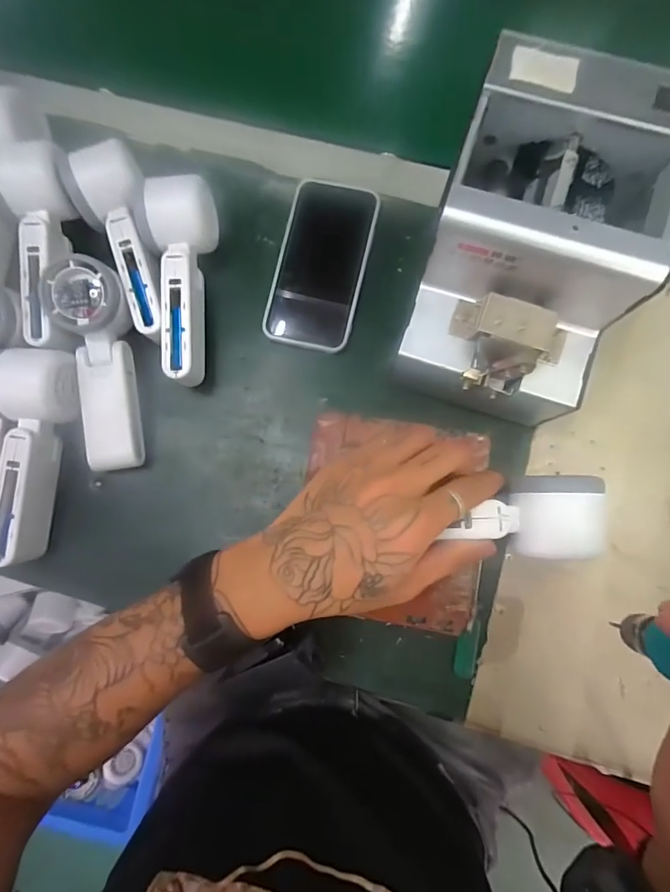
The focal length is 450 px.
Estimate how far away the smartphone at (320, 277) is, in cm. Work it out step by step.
Edge pixels: (341, 184), (301, 347)
Actual size parallel to the image plane ≈ 14.5 cm
Size in the image = √((341 − 301)² + (347 − 184)²) = 168 px
Depth = focal length × actual size ÷ size in the image = 450 × 14.5 ÷ 168 = 38.8 cm
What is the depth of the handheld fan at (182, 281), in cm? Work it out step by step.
Edge pixels: (175, 175), (198, 386)
Actual size parallel to the image plane ≈ 17.5 cm
Size in the image = √((198 − 175)² + (386 − 175)²) = 212 px
Depth = focal length × actual size ÷ size in the image = 450 × 17.5 ÷ 212 = 37.1 cm
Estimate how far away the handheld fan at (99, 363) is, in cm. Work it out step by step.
Edge pixels: (70, 253), (129, 469)
Actual size parallel to the image plane ≈ 18.3 cm
Size in the image = √((129 − 70)² + (469 − 253)²) = 224 px
Depth = focal length × actual size ÷ size in the image = 450 × 18.3 ÷ 224 = 36.8 cm
